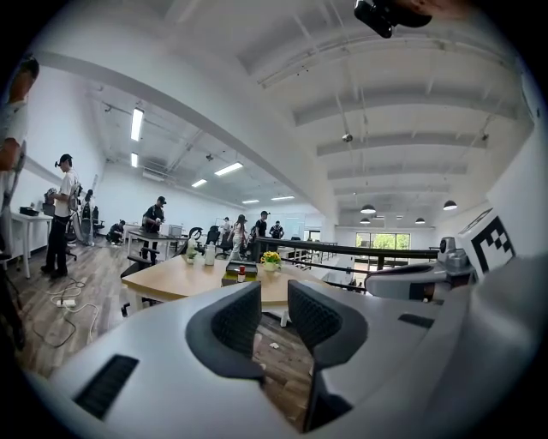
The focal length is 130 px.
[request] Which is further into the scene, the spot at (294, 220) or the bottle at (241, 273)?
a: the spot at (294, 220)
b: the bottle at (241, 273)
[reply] a
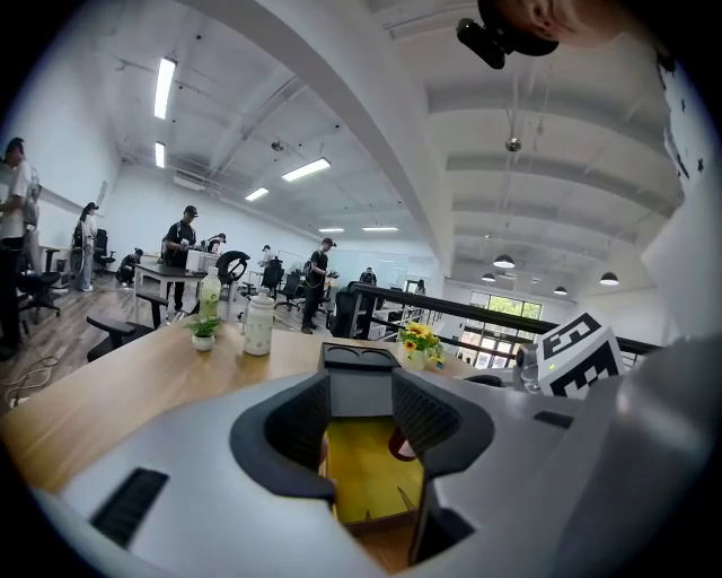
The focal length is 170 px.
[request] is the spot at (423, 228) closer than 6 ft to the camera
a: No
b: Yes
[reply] a
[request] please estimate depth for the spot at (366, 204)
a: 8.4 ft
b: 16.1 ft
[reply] b
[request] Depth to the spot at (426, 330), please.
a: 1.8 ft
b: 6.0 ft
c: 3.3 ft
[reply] a
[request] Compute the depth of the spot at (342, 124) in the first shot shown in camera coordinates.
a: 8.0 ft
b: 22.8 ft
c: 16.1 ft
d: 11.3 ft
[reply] a
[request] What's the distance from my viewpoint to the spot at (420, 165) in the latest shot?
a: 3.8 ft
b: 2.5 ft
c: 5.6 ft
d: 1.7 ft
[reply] c
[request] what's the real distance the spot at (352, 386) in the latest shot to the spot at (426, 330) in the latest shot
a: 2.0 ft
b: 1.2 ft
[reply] b
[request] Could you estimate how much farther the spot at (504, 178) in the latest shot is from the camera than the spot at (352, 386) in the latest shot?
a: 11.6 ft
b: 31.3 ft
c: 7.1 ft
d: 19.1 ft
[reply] c
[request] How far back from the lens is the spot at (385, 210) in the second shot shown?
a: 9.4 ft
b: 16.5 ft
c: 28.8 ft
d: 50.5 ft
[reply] b
